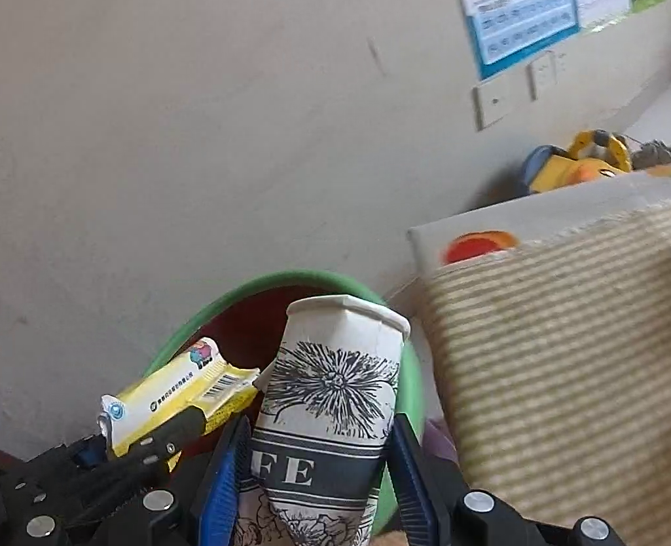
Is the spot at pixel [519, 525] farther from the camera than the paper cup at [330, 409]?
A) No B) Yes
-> A
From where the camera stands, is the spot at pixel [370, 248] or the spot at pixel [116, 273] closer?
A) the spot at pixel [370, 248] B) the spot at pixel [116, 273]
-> B
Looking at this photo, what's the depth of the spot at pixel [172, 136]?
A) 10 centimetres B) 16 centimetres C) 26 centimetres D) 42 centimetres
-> D
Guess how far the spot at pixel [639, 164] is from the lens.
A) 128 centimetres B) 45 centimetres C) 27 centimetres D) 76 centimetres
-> D
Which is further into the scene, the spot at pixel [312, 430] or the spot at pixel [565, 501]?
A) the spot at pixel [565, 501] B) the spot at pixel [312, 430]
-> A
